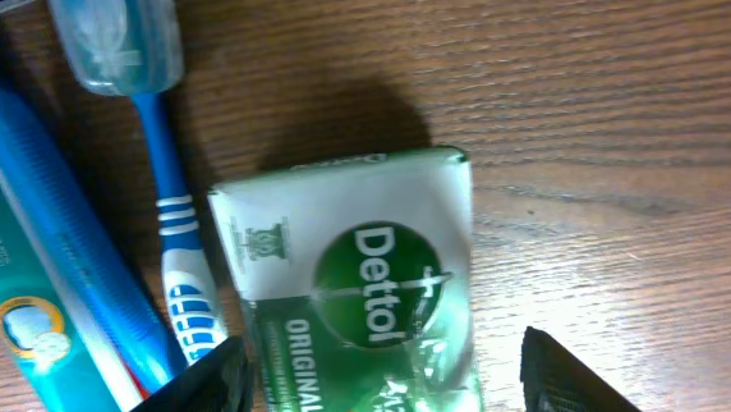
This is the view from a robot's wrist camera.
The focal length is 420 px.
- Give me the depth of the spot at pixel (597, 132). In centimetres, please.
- 11 centimetres
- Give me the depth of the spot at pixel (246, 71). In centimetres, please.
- 11 centimetres
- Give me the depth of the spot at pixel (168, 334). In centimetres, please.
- 11 centimetres
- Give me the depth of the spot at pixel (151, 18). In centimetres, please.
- 9 centimetres
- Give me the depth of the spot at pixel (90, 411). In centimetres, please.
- 11 centimetres
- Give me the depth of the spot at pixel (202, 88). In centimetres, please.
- 11 centimetres
